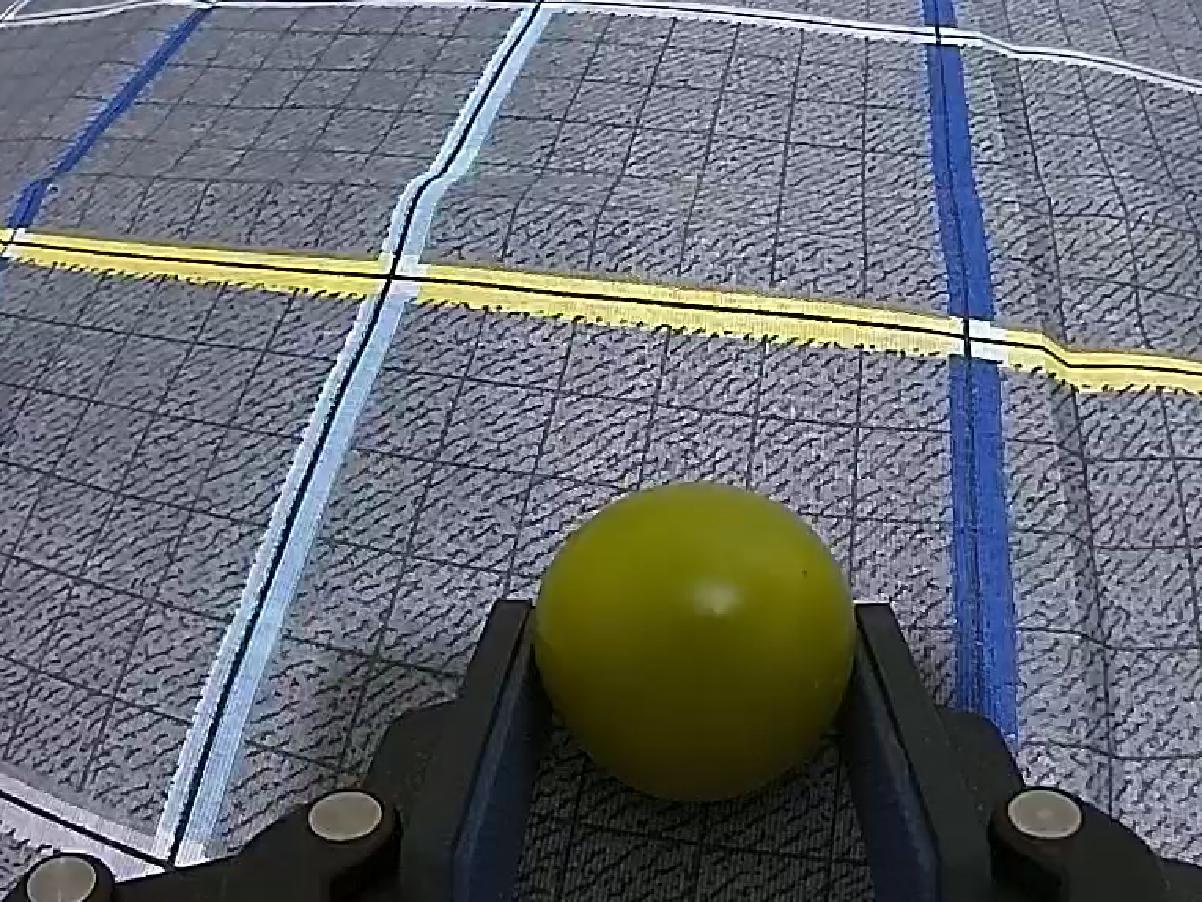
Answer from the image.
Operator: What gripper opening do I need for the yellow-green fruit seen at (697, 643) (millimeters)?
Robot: 35 millimetres
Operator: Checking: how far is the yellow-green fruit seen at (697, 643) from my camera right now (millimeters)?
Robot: 94 millimetres
